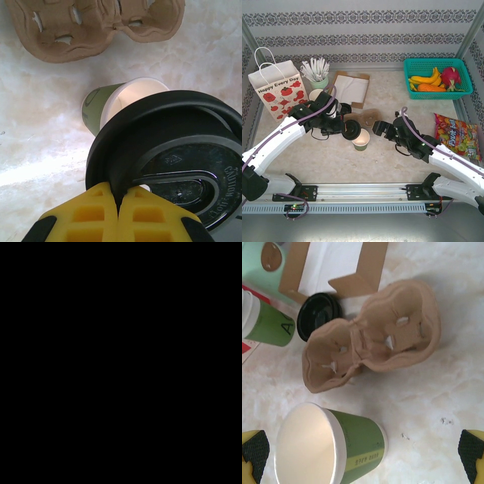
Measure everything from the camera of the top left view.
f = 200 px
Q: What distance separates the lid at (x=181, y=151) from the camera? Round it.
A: About 0.08 meters from the camera.
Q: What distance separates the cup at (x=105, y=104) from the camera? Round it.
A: About 0.18 meters from the camera.
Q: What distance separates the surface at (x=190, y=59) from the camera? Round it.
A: About 0.35 meters from the camera.
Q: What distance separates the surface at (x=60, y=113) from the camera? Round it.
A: About 0.26 meters from the camera.
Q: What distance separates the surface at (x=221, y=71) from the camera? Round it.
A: About 0.39 meters from the camera.
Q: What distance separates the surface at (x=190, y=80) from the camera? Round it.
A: About 0.36 meters from the camera.
